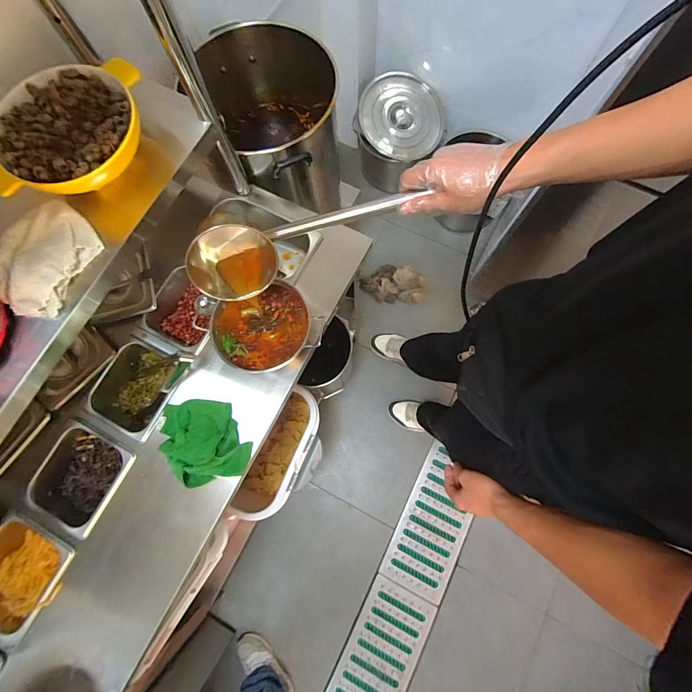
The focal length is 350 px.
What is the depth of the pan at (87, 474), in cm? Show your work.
Edges: (111, 440), (57, 525)
Actual size ≈ 20.0 cm
Apparent size = sqrt((111 - 57)^2 + (525 - 440)^2) = 101 px
Distance from the camera = focal length * actual size / apparent size = 350 * 20.0 / 101 = 69.3 cm
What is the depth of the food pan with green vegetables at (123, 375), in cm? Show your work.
Edges: (156, 346), (113, 428)
Actual size ≈ 19.5 cm
Apparent size = sqrt((156 - 113)^2 + (428 - 346)^2) = 93 px
Distance from the camera = focal length * actual size / apparent size = 350 * 19.5 / 93 = 73.4 cm
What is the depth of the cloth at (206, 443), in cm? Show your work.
Edges: (160, 444), (252, 444)
Actual size ≈ 17.4 cm
Apparent size = 252 - 160 = 92 px
Distance from the camera = focal length * actual size / apparent size = 350 * 17.4 / 92 = 66.2 cm
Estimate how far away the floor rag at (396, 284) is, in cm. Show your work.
Edges: (359, 284), (424, 284)
Actual size ≈ 29.0 cm
Apparent size = 424 - 359 = 65 px
Distance from the camera = focal length * actual size / apparent size = 350 * 29.0 / 65 = 156.2 cm
